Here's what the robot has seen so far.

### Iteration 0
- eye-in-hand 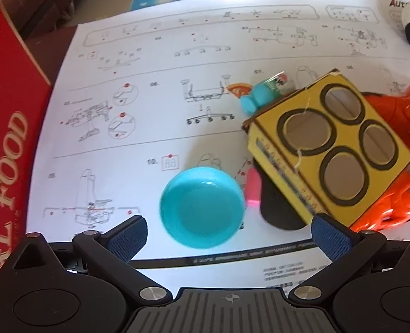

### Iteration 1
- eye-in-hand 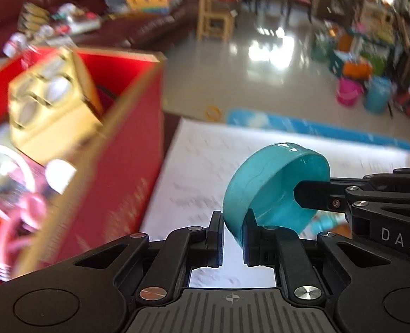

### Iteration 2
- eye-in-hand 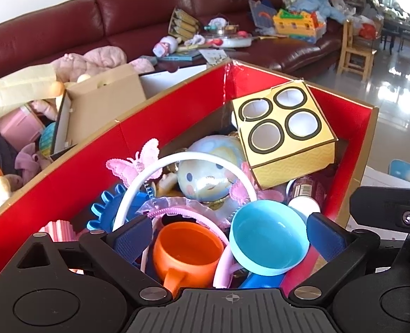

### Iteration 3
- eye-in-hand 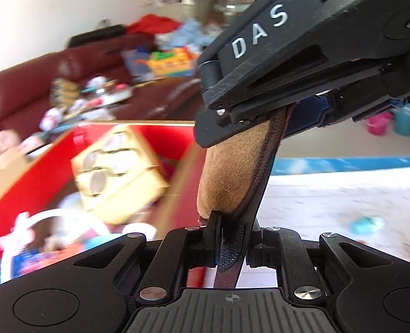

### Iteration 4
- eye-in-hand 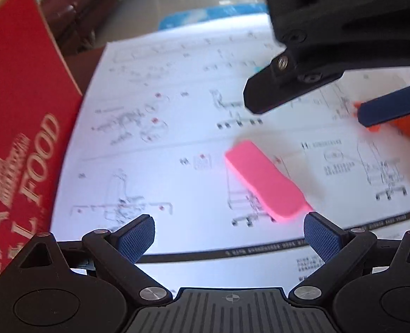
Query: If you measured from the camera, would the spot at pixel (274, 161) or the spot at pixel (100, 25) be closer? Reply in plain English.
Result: Between the spot at pixel (274, 161) and the spot at pixel (100, 25), the one closer to the camera is the spot at pixel (274, 161).
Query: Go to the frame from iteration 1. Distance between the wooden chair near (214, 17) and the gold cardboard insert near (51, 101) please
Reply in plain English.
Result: In the real scene, the wooden chair near (214, 17) and the gold cardboard insert near (51, 101) are separated by 2628 mm, point to point.
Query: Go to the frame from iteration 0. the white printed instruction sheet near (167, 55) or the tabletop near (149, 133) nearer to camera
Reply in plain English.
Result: Depth-wise, of the white printed instruction sheet near (167, 55) and the tabletop near (149, 133), the nearer is the tabletop.
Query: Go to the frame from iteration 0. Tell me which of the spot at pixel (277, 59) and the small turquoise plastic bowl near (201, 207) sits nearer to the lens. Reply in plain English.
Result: Comparing the spot at pixel (277, 59) with the small turquoise plastic bowl near (201, 207), the nearer to the camera is the small turquoise plastic bowl near (201, 207).
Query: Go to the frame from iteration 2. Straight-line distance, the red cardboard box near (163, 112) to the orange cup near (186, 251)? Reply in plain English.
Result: Straight-line distance, the red cardboard box near (163, 112) to the orange cup near (186, 251): 201 mm.
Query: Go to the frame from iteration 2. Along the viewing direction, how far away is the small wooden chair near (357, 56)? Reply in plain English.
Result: In camera coordinates, the small wooden chair near (357, 56) has a depth of 2310 mm.
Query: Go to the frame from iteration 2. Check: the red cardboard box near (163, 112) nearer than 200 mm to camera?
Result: no
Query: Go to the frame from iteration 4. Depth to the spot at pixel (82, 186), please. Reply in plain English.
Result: The z-distance from the camera to the spot at pixel (82, 186) is 293 mm.
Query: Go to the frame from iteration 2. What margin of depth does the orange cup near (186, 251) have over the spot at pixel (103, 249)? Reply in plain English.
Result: Along the viewing axis, the orange cup near (186, 251) lies beyond the spot at pixel (103, 249) by 164 mm.
